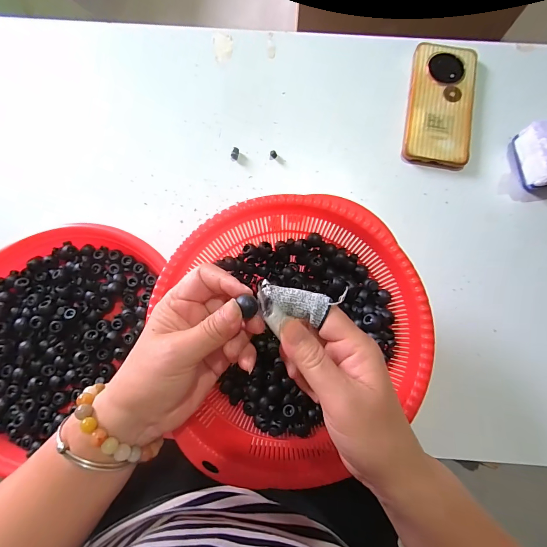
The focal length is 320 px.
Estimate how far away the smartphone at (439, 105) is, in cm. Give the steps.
Opposite edges: (447, 45), (432, 166)
Real size across the line of sight ~ 15.2 cm
Size in pixels = sqrt((447 - 432)**2 + (166 - 45)**2) = 122 px
Distance from the camera = focal length * real size / size in pixels = 320 * 15.2 / 122 = 39.9 cm
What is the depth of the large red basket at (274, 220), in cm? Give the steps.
Opposite edges: (291, 195), (291, 487)
Real size across the line of sight ~ 28.3 cm
Size in pixels = 487 - 195 = 292 px
Distance from the camera = focal length * real size / size in pixels = 320 * 28.3 / 292 = 31.0 cm
